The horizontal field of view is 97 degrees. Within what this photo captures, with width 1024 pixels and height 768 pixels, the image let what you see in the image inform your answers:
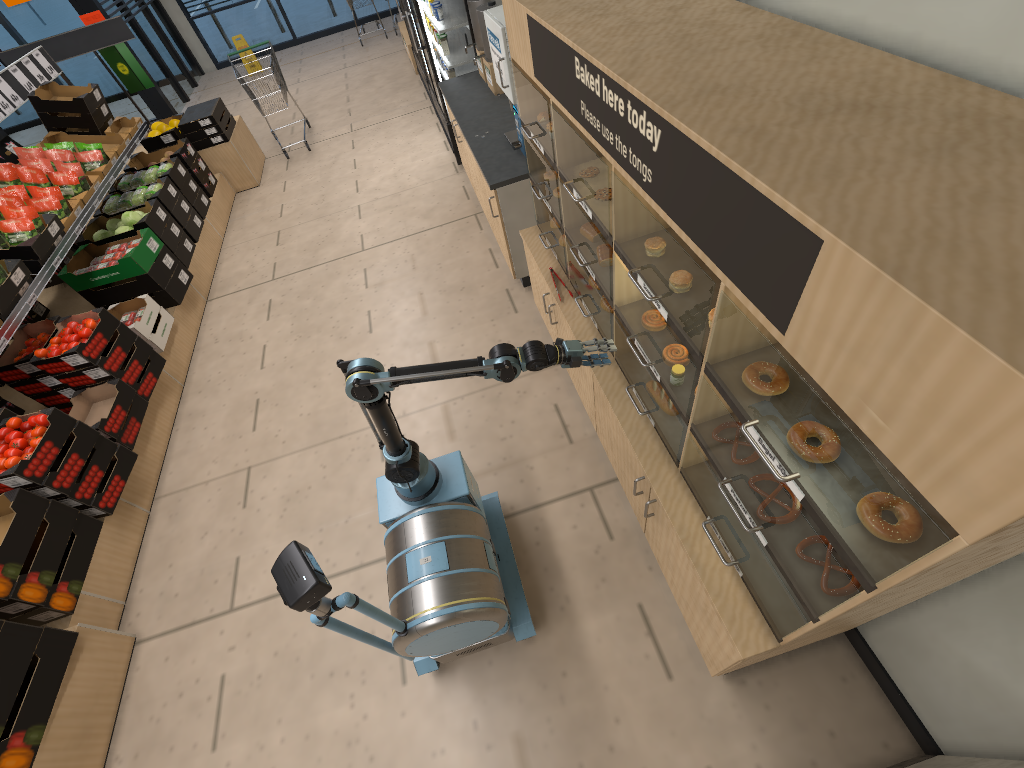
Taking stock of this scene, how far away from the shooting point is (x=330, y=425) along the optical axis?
3054 mm

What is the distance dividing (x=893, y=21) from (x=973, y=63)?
0.678 feet

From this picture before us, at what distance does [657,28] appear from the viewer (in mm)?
1298

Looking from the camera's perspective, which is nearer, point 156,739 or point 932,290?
point 932,290

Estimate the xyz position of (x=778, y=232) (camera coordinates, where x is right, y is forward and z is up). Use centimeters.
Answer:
(45.3, 76.6, 25.8)

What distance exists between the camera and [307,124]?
649.1 centimetres

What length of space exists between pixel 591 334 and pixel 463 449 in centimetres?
109.1

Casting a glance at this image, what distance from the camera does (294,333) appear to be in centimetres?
373.1

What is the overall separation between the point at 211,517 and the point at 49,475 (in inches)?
30.86

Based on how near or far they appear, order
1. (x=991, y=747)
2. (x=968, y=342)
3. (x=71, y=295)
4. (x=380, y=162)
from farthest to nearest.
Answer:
(x=380, y=162) > (x=71, y=295) > (x=991, y=747) > (x=968, y=342)

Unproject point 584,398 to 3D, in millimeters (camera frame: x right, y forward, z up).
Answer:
(409, 2541, -82)

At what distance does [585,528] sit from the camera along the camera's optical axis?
91.24 inches

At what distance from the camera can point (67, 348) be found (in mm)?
2729

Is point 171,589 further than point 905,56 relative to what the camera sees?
Yes

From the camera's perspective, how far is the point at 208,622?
7.815 ft

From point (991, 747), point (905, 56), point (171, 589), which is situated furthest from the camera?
point (171, 589)

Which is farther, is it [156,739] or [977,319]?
[156,739]

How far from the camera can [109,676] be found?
220.4cm

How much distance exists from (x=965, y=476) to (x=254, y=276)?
5.037 meters

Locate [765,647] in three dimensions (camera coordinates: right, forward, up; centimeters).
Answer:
(73.9, 131.3, -76.8)

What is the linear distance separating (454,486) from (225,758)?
5.235 feet

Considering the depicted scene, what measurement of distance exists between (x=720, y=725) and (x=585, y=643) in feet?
1.884

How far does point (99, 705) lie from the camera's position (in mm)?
2118
